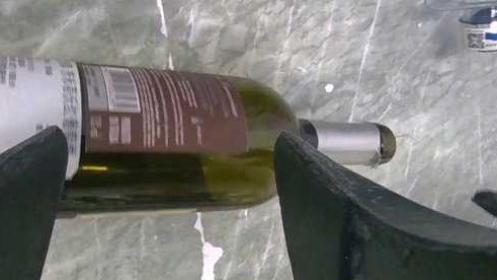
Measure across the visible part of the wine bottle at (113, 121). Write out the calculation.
Actual size ≈ 6.2 cm
Endpoints: (112, 212), (114, 66)
Size in pixels = √((114 - 112)² + (212 - 66)²) = 146 px
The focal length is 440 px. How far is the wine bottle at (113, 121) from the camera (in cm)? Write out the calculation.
Depth = focal length × actual size / size in pixels = 440 × 6.2 / 146 = 18.7 cm
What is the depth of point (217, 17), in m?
0.272
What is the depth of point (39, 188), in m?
0.120
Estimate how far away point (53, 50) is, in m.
0.237
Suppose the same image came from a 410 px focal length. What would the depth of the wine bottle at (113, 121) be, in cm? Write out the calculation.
Depth = focal length × actual size / size in pixels = 410 × 6.2 / 146 = 17.4 cm
